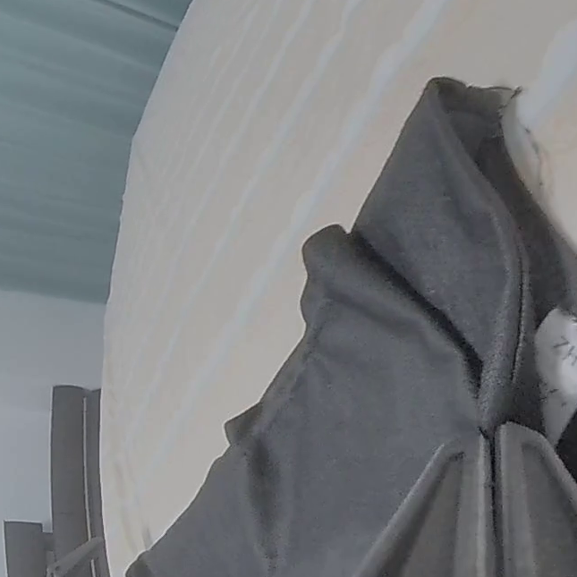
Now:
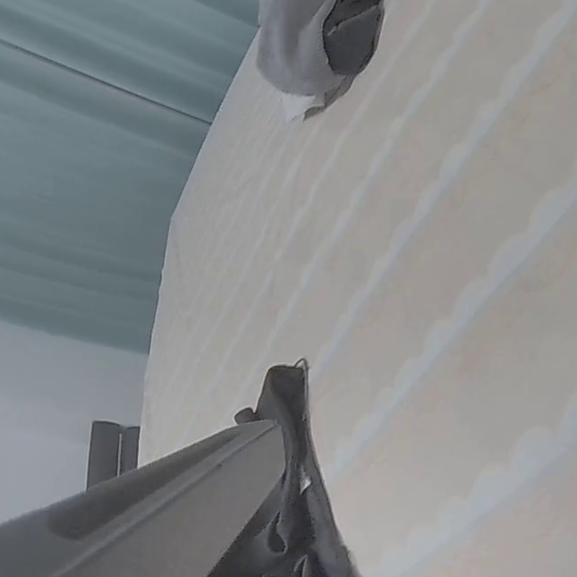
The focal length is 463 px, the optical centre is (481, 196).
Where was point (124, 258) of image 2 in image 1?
[86, 196]
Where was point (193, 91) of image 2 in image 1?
out of view
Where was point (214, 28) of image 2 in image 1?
out of view
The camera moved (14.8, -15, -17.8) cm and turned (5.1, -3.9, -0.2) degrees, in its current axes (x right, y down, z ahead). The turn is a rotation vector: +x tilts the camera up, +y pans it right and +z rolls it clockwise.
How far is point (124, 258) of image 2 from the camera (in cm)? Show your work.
Same point in image 1: (86, 196)
Lens distortion: too large to triangulate
Depth by eye: about 184.4 cm
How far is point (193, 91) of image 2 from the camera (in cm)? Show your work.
Same point in image 1: out of view, so can't triangulate
Depth by eye: about 153.0 cm
